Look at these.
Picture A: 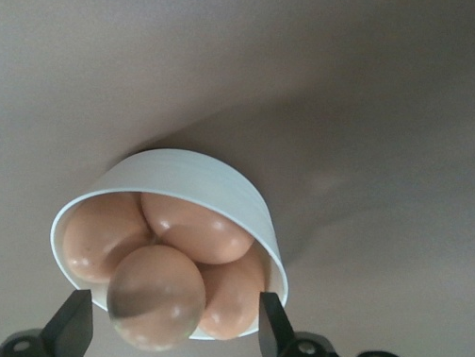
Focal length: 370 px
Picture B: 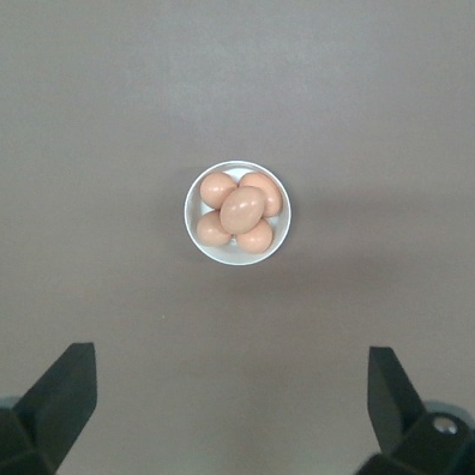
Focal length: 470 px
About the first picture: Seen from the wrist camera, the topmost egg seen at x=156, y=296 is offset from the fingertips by 0.7 centimeters left.
